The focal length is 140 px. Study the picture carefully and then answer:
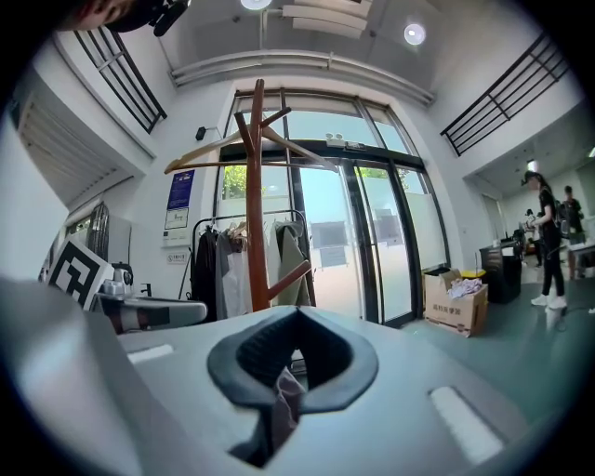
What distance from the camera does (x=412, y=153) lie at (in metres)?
2.09

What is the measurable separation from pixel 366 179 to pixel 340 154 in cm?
50.9

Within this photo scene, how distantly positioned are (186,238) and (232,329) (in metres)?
1.47

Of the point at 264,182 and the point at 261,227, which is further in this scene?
the point at 264,182

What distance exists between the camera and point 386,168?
1872 mm

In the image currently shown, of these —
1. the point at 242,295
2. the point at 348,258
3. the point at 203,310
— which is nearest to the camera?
the point at 203,310

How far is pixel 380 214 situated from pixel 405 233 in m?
0.48

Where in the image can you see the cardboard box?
(456, 302)

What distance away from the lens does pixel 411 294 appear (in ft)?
5.17

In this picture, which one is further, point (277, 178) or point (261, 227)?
point (277, 178)

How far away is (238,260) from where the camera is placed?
3.530ft

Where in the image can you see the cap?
[283,395]

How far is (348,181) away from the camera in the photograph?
1.71m

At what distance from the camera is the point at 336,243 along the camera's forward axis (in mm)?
1580

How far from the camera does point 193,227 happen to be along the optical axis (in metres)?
1.14

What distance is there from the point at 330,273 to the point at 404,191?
178.6 cm

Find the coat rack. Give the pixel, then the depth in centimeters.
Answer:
(257, 204), 24.3 centimeters

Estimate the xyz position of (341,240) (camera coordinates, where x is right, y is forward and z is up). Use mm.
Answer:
(489, 1594, -9)

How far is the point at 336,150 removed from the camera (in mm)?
1749

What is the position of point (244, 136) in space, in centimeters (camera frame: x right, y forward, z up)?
(-10.4, 22.3, 19.8)
